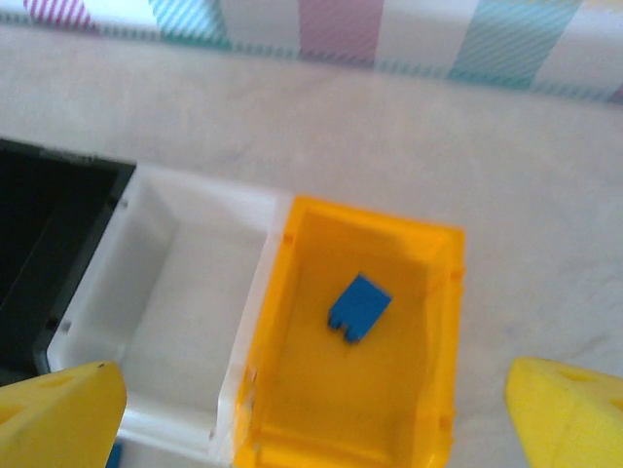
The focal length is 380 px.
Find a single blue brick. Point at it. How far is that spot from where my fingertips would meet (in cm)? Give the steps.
Where the fingertips would meet: pixel (313, 379), depth ≈ 9.3 cm
Single blue brick: pixel (358, 308), depth ≈ 28.1 cm
Ahead = object depth − fingertip depth = 28.1 − 9.3 = 18.8 cm
Right of the fingertips ≈ 3.6 cm
Down from the fingertips ≈ 1.9 cm
Total distance = √(ahead² + right² + down²) = √(18.8² + 3.6² + 1.9²) = 19.2 cm
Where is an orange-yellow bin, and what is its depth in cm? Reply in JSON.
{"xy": [321, 409], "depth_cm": 28.4}
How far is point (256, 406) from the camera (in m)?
0.231
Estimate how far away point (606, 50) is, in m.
0.374
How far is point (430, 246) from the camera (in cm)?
26.9
